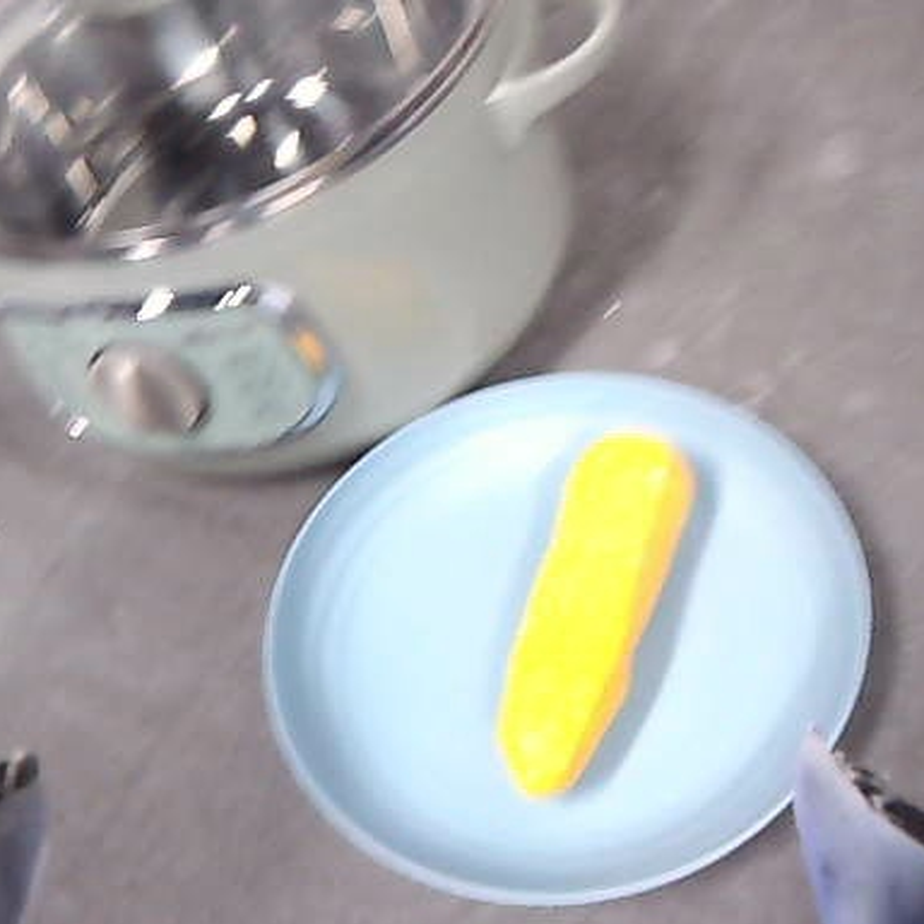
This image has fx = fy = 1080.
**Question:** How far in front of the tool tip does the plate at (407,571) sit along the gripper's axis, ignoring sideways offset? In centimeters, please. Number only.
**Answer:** 26.6

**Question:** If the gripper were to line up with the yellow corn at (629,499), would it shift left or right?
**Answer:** right

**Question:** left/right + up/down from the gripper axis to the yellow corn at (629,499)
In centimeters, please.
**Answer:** 6.6 to the right / 3.4 down

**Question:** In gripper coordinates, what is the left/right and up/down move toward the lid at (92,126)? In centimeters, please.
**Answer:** 14.7 to the left / 8.3 up

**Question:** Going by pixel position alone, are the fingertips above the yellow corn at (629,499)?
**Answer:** no

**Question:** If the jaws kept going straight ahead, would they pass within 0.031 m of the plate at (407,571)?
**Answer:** no

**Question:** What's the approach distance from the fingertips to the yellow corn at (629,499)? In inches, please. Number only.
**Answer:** 9.0

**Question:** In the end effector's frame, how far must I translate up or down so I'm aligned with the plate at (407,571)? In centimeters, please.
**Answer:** 7.4 down

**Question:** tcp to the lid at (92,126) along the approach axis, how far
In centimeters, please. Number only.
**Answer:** 40.1

